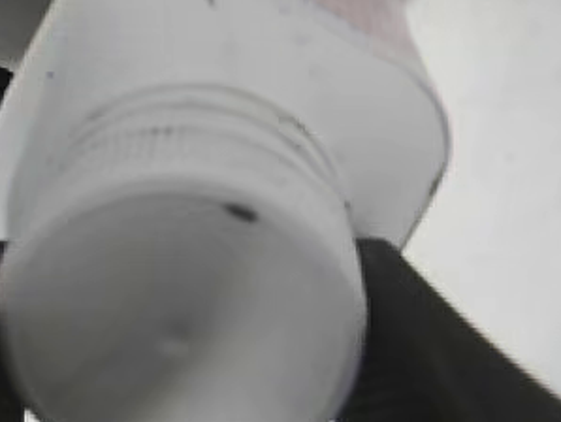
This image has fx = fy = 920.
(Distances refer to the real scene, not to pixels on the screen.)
[request] What's the as-the-crow-flies distance from the spot at (398, 302) to the spot at (155, 121)?
[reply] 1.3 inches
[request] What's the as-the-crow-flies distance from the spot at (125, 125) to the white ribbed cap near (179, 328)?
[reply] 0.9 inches
[request] What's the as-the-crow-flies distance from the spot at (509, 213) to the spot at (147, 93)?
[reply] 5.4 inches
